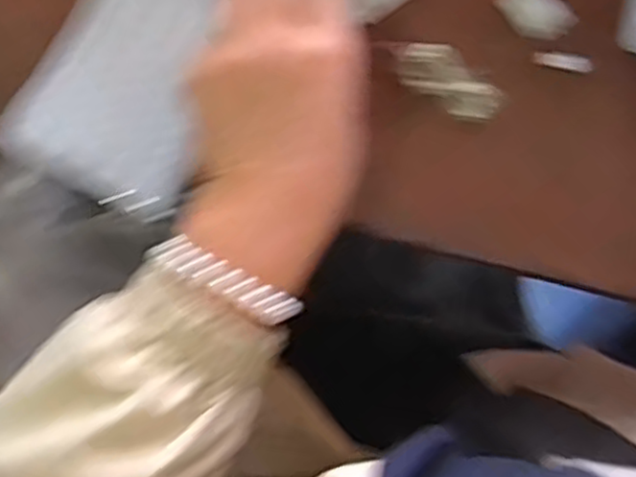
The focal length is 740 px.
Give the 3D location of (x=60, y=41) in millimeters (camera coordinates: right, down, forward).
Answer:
(-145, -111, 405)

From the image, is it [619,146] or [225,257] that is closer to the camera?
[225,257]

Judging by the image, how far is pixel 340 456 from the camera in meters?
0.45

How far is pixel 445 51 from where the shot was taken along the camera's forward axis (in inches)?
16.26

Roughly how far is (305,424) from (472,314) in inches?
7.20

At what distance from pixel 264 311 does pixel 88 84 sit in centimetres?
17.0

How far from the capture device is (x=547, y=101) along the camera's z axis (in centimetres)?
42.2

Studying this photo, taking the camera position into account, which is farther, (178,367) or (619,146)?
(619,146)

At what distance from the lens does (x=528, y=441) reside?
432 mm

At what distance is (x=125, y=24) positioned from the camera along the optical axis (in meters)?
0.40

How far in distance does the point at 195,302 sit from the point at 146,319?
0.082ft

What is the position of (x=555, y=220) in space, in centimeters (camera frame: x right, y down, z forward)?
(13.4, -1.1, 42.2)

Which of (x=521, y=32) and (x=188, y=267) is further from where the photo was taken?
(x=521, y=32)

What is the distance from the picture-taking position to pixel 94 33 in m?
0.40

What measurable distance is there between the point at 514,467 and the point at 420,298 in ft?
0.82

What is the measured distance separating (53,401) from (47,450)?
19mm

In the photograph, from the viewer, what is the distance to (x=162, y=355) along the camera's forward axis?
0.31 metres

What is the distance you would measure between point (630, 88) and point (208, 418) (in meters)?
0.30

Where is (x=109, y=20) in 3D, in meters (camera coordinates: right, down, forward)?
(-0.117, -0.122, 0.402)

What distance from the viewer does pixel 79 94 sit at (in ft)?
1.29

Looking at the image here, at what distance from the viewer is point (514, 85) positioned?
419 mm
